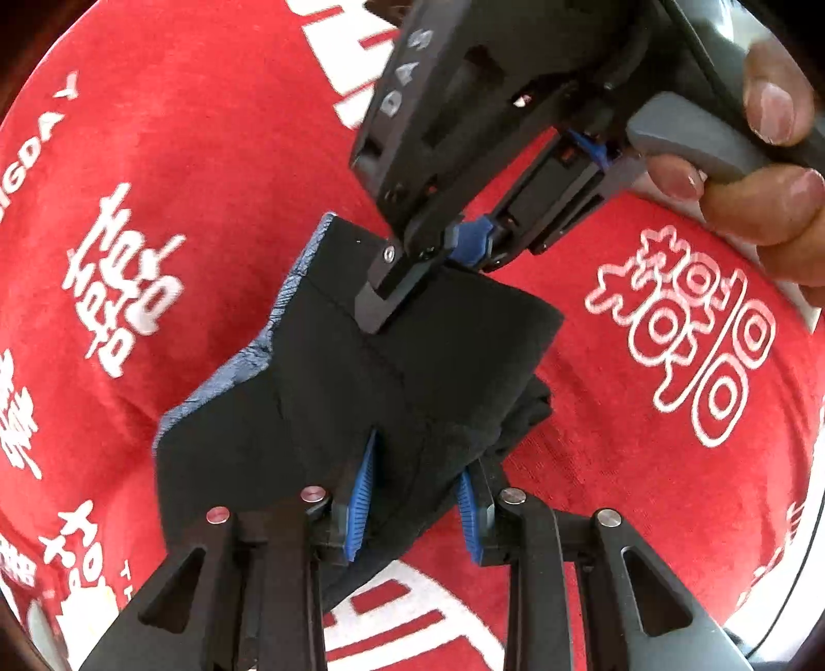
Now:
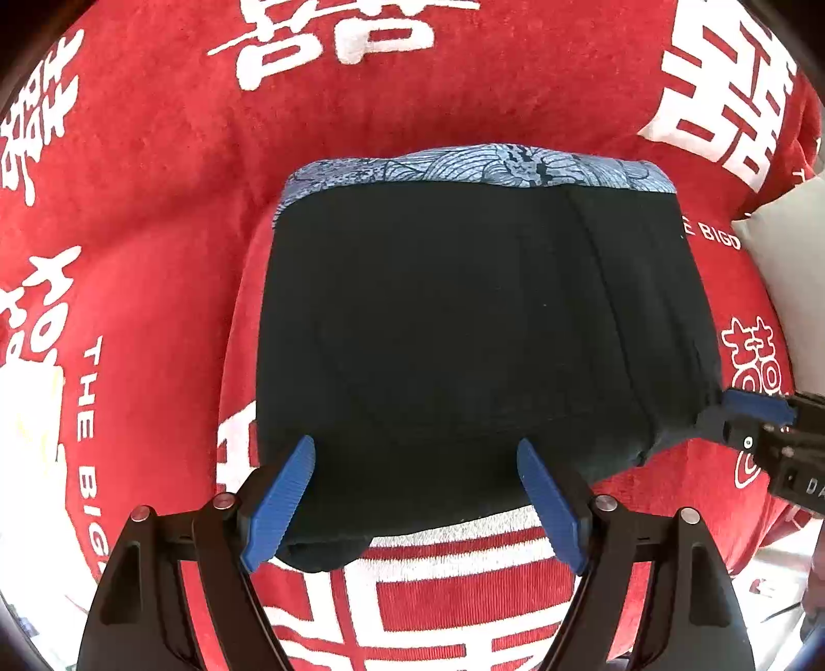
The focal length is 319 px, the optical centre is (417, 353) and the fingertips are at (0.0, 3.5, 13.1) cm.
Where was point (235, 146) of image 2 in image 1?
[136, 411]
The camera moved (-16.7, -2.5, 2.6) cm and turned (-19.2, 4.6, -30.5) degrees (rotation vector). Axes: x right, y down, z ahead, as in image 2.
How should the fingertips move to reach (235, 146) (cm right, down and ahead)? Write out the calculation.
In image 1: (136, 411)
Lens distortion: too large to triangulate
Depth ~ 18.3 cm
Right of the camera ~ -14.4 cm
Down from the camera ~ -16.5 cm
From the fingertips = (right, down, depth) - fingertips = (-14.4, -16.5, 18.3) - (0.0, 3.5, 13.1) = (-14.4, -20.0, 5.2) cm
If I closed now, would that point be between the fingertips? no
